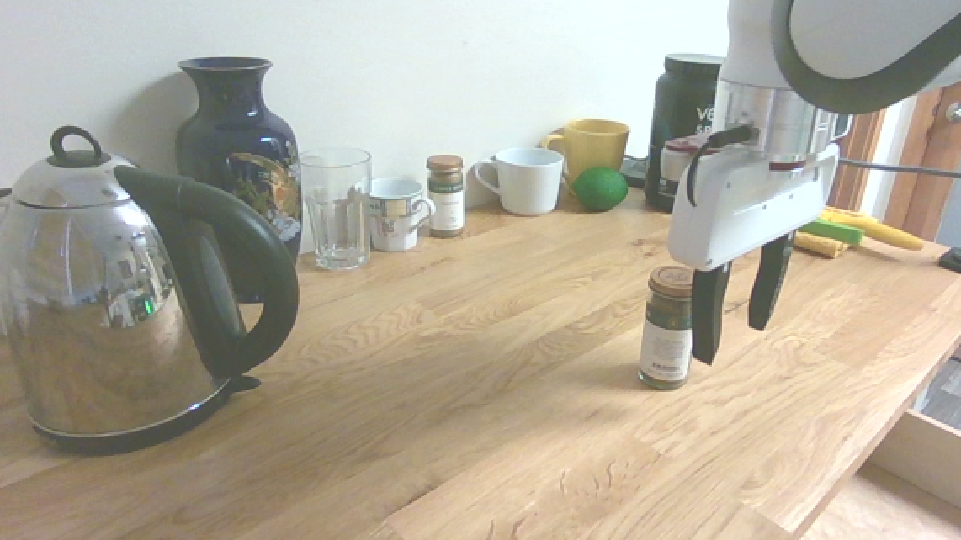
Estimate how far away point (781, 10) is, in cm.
36.1
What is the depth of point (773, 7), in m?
0.377
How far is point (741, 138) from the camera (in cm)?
47.4
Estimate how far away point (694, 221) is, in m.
0.463
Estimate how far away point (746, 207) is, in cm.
48.6
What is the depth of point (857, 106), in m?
0.358
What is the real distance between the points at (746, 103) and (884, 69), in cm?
14.2
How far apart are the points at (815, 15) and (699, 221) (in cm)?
15.8
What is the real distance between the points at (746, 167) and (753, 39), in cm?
8.9
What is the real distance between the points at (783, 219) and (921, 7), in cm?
23.9
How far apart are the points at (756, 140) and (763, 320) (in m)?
0.196
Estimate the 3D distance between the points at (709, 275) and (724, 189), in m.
0.083
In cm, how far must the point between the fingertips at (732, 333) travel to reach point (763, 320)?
4.1
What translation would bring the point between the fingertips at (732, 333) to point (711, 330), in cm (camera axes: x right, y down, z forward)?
-3.2, -0.8, -4.7
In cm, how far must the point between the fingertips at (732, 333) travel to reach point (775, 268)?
6.9
